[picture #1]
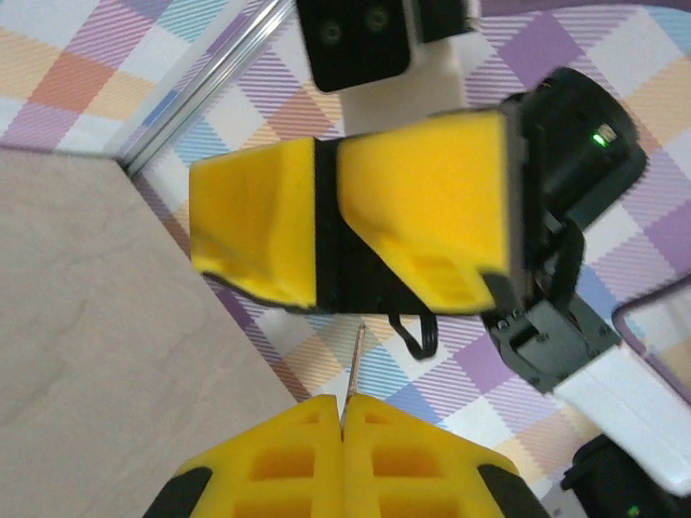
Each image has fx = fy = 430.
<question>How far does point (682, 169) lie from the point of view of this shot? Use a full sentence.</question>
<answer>The depth of point (682, 169) is 60.9 cm.</answer>
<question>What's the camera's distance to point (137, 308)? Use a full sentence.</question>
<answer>The distance from the camera to point (137, 308) comes out to 58.2 cm.</answer>
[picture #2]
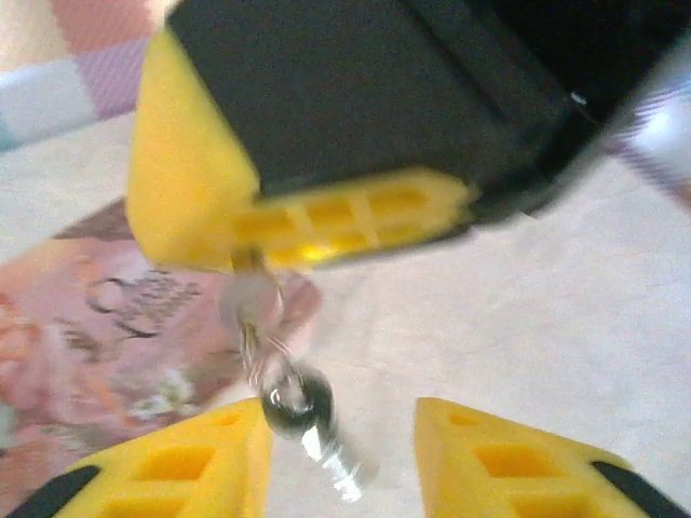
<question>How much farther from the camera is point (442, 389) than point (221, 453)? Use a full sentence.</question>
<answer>From the viewpoint, point (442, 389) is farther than point (221, 453) by approximately 30.8 cm.</answer>
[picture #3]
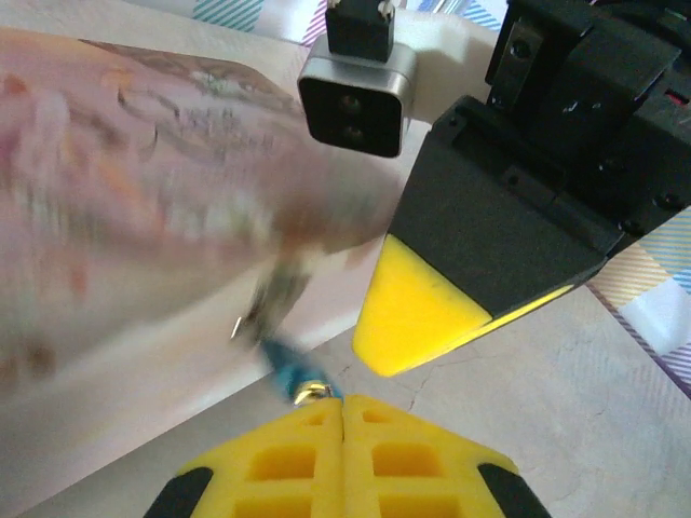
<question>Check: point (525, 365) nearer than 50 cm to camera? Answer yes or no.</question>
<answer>Yes</answer>
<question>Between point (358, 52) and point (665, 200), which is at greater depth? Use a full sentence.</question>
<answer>Of point (358, 52) and point (665, 200), the more remote from the camera is point (358, 52).</answer>
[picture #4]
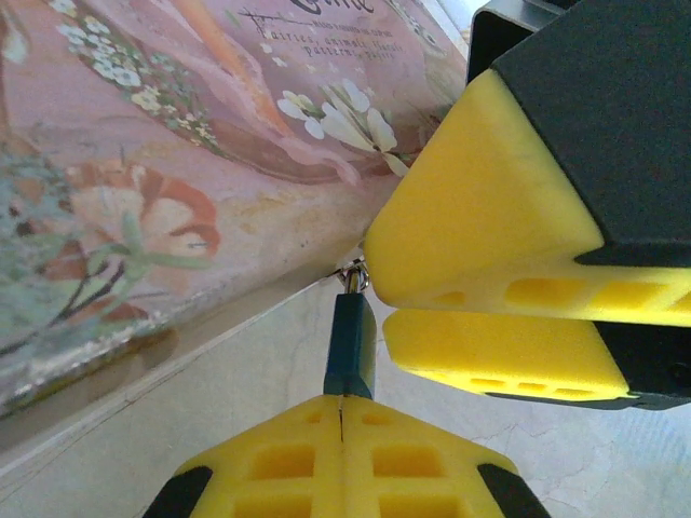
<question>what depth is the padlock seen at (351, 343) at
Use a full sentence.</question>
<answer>By my estimate, the padlock seen at (351, 343) is 9.9 cm from the camera.</answer>
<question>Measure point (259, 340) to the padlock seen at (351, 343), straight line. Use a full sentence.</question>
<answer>The distance of point (259, 340) from the padlock seen at (351, 343) is about 6.6 cm.</answer>
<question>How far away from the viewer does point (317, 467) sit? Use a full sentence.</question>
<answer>Point (317, 467) sits 6.4 cm from the camera.</answer>
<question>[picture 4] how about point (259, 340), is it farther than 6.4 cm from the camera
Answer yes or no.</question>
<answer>Yes</answer>
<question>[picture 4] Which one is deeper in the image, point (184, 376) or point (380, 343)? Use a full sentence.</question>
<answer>When point (380, 343) and point (184, 376) are compared by camera distance, the farther is point (380, 343).</answer>
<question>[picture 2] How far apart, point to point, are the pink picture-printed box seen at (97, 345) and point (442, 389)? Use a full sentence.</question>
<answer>The Euclidean distance from the pink picture-printed box seen at (97, 345) to point (442, 389) measures 27.5 cm.</answer>
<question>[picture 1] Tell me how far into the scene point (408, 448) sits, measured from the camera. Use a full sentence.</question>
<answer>From where the picture was taken, point (408, 448) is about 7.1 cm away.</answer>
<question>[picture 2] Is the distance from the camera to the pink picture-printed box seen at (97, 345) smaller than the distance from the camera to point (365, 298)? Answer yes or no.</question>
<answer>Yes</answer>
